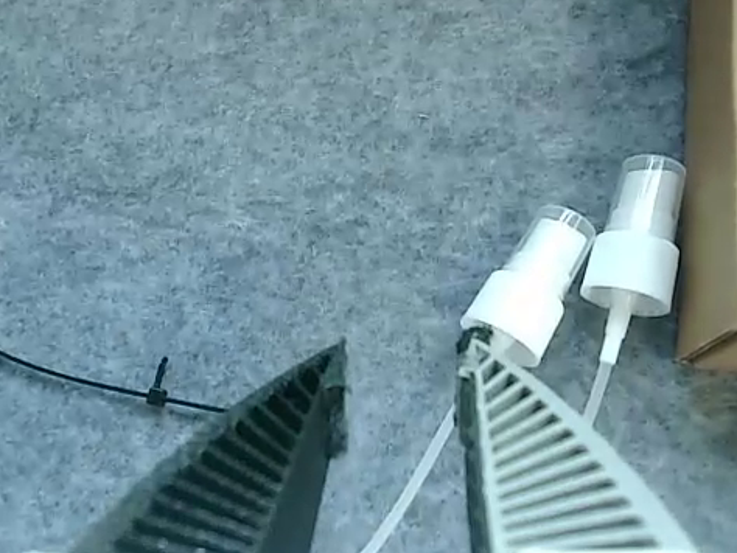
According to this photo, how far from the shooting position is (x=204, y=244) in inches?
8.40

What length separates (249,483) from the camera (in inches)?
3.90

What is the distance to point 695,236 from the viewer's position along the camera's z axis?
0.184 m

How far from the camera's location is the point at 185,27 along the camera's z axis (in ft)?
0.783

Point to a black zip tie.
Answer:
[73,381]

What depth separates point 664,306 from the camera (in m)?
0.182

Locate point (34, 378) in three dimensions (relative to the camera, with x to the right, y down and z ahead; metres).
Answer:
(-0.097, 0.030, 0.205)

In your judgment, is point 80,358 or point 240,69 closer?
point 80,358

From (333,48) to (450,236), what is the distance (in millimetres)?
77

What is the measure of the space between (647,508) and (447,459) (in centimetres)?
9.8

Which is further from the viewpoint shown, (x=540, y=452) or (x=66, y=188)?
(x=66, y=188)

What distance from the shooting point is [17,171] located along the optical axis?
22.7cm

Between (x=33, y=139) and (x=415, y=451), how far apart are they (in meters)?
0.159

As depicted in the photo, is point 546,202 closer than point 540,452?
No

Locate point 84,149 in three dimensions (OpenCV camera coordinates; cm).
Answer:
(-9.2, -4.1, 22.7)

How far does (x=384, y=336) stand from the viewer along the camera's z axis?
200 millimetres

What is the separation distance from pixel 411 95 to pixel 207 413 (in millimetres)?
116

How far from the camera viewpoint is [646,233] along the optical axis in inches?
7.22
